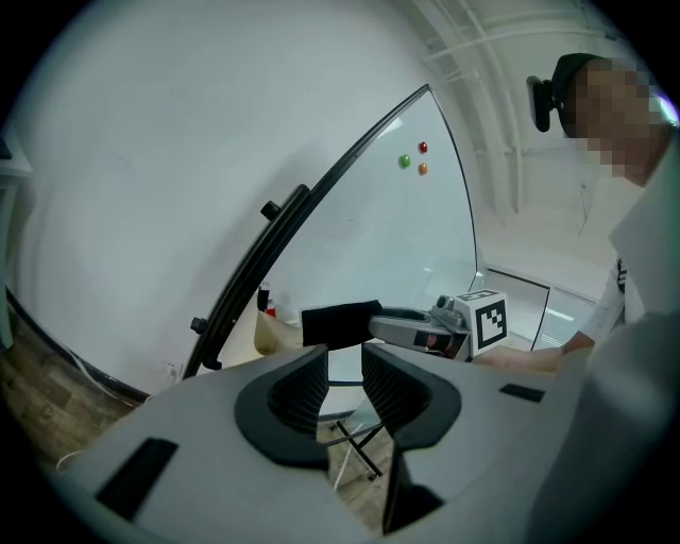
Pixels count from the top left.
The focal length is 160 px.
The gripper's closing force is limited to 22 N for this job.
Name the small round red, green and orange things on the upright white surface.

Probably magnets

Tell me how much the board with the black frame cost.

The photo can't show what the board cost.

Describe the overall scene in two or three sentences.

A wide fisheye view shows a white-walled room with a large framed board standing at an angle and a patch of wood-look floor at the lower left. Dark ribbed gripper fingers are in the foreground, with another handheld device bearing a black-and-white marker cube just beyond them. A person wearing something black on their head is at the right, with their face blurred out.

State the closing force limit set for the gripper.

The closing force limit is 22 N.

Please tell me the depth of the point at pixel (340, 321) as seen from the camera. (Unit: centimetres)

Around 18.5 centimetres

